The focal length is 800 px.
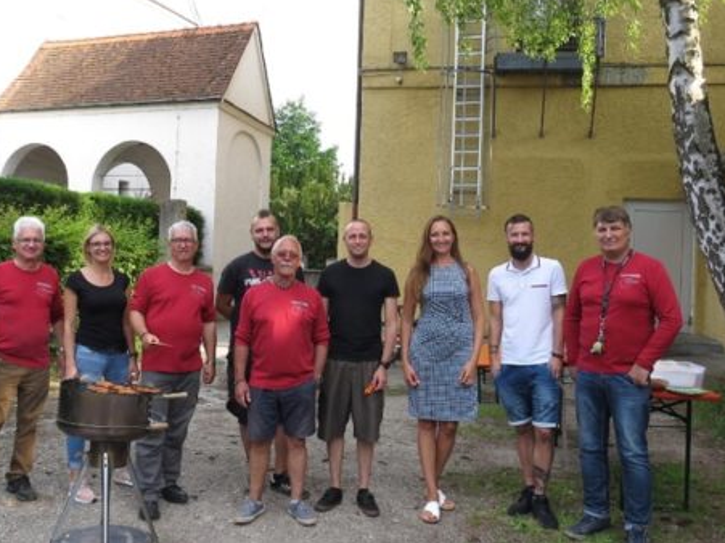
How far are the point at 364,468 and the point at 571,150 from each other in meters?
8.37

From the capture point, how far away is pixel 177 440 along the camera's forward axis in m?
5.12

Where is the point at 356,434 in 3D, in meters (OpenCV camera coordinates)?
(-0.04, 1.02, 5.03)

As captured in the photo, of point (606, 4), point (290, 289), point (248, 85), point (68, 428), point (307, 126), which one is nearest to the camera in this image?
point (68, 428)

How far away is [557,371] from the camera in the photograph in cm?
470

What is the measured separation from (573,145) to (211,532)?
925 cm

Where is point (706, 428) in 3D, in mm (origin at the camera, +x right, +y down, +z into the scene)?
(3103, 1412, 7435)

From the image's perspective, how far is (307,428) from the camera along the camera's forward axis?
4752 mm

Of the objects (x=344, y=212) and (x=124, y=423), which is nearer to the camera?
(x=124, y=423)

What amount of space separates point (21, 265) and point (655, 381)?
4.03 metres

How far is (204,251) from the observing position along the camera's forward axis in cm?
1895

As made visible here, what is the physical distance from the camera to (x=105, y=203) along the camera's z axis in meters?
17.0

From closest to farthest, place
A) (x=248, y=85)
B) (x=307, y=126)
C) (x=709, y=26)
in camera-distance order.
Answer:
(x=709, y=26) → (x=248, y=85) → (x=307, y=126)

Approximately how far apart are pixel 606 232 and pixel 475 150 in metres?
8.03

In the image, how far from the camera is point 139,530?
432cm

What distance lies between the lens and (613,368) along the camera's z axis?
441 centimetres

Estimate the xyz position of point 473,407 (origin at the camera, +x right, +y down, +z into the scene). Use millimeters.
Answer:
(658, 807, 4829)

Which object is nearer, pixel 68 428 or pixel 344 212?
pixel 68 428

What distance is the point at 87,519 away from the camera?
4831 mm

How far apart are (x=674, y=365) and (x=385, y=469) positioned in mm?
2185

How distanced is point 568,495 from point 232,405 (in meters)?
2.30

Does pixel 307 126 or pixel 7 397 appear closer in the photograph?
pixel 7 397

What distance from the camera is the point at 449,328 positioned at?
4812 millimetres
